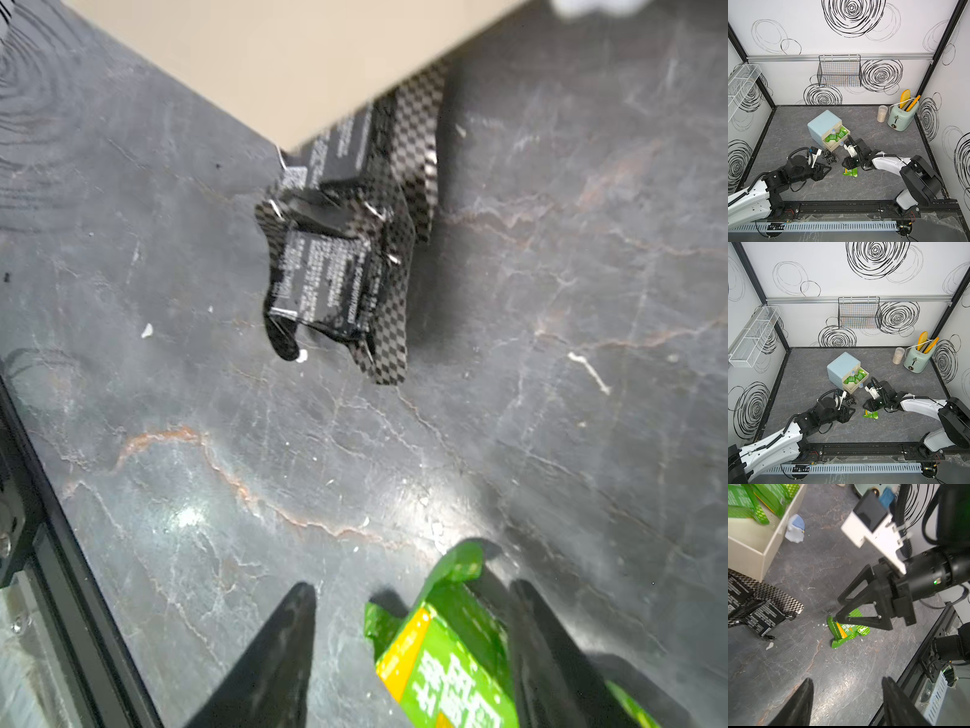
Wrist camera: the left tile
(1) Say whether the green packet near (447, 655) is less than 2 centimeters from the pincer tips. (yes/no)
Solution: no
